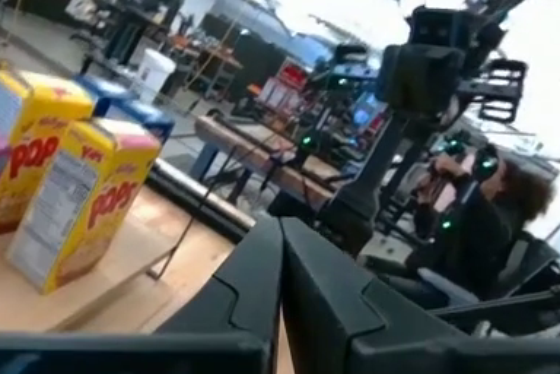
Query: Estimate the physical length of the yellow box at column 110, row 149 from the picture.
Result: 13.3 cm.
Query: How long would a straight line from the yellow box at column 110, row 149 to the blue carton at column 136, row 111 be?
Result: 13.8 cm.
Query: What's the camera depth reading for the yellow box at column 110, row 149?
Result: 31.9 cm.
